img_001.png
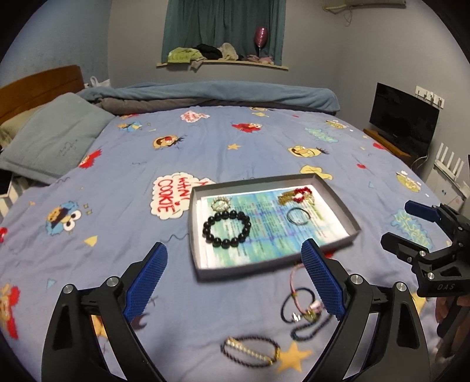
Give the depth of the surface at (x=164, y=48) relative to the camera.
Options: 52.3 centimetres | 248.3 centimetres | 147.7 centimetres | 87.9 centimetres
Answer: 147.7 centimetres
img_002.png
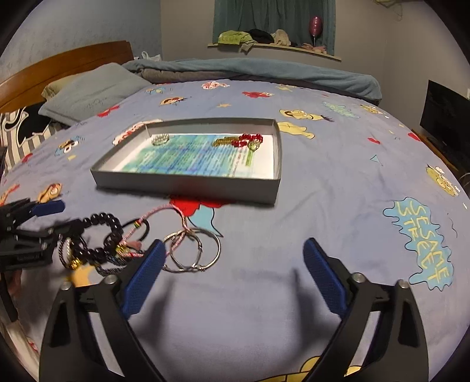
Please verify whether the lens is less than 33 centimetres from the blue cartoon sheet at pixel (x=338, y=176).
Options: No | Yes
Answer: Yes
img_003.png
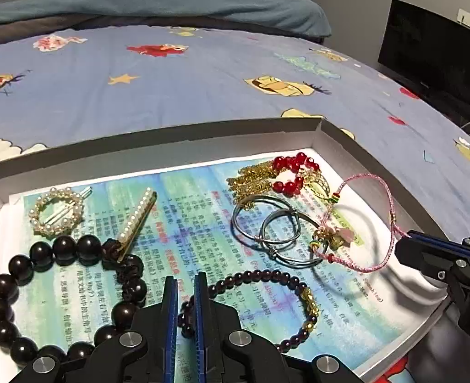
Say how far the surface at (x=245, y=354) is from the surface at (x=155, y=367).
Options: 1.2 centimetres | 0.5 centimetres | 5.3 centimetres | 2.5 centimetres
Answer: 2.5 centimetres
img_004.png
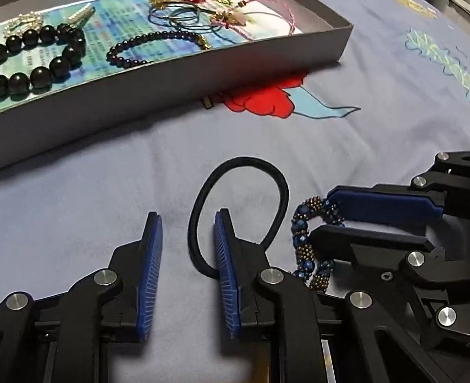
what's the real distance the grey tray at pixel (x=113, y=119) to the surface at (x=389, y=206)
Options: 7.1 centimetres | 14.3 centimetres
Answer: 14.3 centimetres
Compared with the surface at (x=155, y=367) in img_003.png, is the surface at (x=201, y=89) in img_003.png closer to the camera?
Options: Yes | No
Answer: No
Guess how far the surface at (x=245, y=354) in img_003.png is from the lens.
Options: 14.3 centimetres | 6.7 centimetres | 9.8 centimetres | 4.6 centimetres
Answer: 6.7 centimetres
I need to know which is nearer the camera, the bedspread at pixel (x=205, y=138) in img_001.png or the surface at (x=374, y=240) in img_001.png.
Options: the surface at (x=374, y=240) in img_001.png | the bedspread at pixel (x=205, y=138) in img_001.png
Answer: the surface at (x=374, y=240) in img_001.png
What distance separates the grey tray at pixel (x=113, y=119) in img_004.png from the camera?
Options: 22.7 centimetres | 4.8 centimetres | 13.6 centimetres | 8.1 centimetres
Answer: 13.6 centimetres
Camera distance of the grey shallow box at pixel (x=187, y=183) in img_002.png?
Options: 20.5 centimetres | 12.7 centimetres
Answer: 20.5 centimetres
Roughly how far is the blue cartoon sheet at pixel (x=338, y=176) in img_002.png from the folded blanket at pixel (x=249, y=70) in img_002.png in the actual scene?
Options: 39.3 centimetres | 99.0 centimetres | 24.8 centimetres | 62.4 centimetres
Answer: 99.0 centimetres
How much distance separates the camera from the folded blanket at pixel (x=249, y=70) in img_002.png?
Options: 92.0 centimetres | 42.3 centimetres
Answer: 92.0 centimetres
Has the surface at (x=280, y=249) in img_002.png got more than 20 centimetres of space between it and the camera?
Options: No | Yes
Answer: No
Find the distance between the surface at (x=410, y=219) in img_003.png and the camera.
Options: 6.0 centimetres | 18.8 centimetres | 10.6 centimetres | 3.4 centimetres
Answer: 18.8 centimetres
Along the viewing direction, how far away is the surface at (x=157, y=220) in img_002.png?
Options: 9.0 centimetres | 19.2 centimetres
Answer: 19.2 centimetres
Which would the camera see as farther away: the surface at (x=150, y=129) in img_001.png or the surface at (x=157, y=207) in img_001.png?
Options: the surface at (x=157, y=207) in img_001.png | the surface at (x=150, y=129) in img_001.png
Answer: the surface at (x=150, y=129) in img_001.png
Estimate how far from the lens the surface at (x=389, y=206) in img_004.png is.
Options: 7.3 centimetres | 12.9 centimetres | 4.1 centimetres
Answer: 12.9 centimetres
